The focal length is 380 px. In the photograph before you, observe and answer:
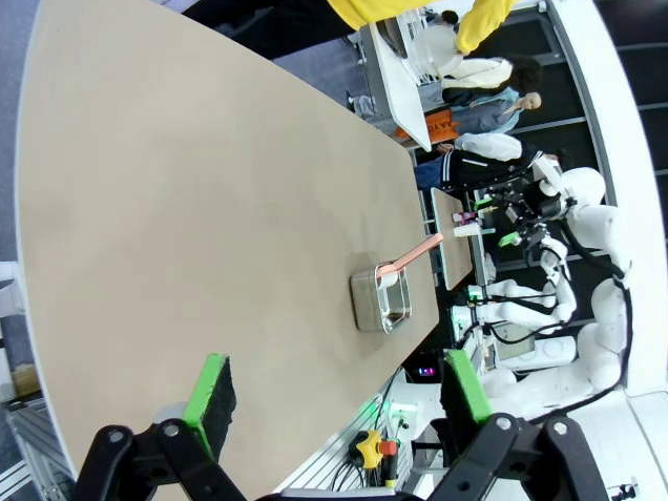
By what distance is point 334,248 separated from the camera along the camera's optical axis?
0.648m

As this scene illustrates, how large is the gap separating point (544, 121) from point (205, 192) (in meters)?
5.151

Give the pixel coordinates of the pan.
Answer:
(381, 304)

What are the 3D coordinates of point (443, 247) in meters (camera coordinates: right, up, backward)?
(0.630, 0.019, -2.131)

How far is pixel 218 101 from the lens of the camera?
43.5cm

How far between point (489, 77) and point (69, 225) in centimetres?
304.9

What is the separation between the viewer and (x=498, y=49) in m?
4.552

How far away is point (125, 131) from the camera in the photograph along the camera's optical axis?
30.9 centimetres

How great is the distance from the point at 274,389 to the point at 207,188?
0.250 meters

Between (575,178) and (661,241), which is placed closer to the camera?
(575,178)

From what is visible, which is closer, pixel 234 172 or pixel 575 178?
pixel 234 172

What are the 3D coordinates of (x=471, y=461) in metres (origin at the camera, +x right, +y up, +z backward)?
(0.036, -0.055, -0.085)

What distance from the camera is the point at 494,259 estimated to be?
16.008 ft

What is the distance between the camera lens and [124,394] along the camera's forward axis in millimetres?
266

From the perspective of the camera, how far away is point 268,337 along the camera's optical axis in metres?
0.451

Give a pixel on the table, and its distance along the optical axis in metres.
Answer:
[175, 208], 0.356 metres

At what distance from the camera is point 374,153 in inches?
36.40

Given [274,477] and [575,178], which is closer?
[274,477]

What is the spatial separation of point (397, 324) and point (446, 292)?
1.454 meters
